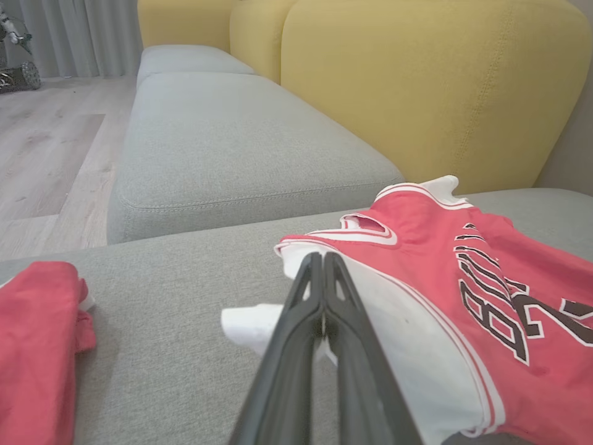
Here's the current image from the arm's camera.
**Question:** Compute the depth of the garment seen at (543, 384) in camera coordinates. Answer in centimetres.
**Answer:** 18 cm

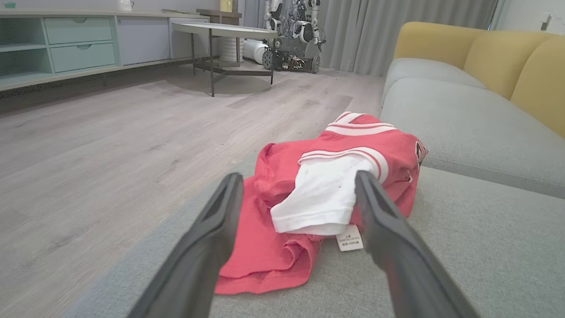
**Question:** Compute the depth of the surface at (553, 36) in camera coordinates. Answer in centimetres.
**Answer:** 125 cm

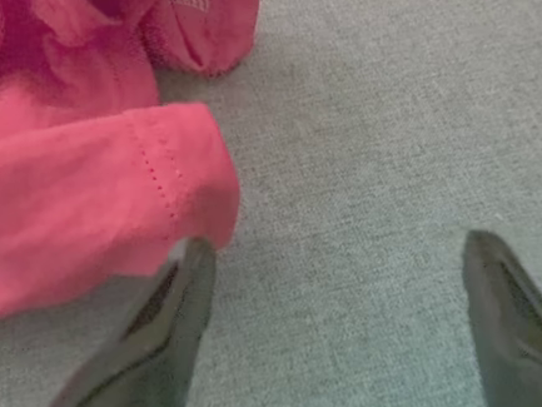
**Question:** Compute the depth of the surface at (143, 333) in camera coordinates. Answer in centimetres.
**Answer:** 9 cm

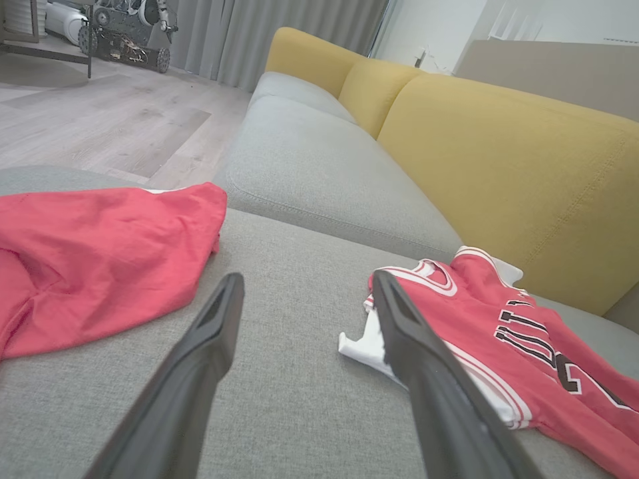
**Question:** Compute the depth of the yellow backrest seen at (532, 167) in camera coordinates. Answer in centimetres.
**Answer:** 68 cm

